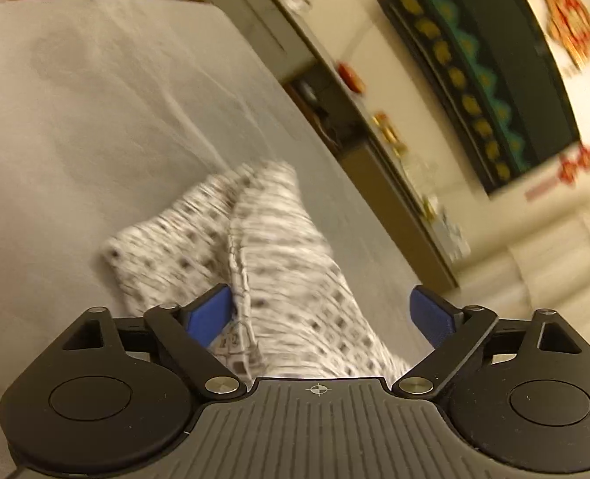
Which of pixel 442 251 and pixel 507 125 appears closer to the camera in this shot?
pixel 507 125

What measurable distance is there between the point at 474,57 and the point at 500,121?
1.415ft

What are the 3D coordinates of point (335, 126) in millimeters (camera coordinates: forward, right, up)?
(1821, 227, 652)

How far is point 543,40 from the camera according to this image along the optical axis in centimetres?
126.4

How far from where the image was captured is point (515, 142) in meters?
1.669

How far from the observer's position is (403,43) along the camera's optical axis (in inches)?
61.95

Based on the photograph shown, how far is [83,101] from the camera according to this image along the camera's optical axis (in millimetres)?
194

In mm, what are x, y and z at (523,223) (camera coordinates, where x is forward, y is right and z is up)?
(2042, 1702, 97)

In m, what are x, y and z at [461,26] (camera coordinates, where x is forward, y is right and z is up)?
(1.369, 0.901, 1.171)

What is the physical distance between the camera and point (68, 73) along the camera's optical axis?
0.607ft

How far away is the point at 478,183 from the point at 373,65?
1.053 meters

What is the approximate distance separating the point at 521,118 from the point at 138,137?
2119 millimetres

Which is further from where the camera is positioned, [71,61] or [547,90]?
[547,90]

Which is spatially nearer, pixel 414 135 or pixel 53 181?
pixel 53 181

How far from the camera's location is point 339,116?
1.788 meters

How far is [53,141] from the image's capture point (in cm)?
16.3

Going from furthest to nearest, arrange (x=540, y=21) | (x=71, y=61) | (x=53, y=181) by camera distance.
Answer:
(x=540, y=21), (x=71, y=61), (x=53, y=181)

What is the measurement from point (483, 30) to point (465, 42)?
0.143 meters

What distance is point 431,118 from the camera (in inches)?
70.84

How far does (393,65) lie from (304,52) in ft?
1.949

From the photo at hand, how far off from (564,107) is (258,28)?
1920 mm

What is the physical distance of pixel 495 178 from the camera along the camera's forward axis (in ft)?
6.030

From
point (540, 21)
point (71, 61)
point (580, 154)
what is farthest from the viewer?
point (580, 154)
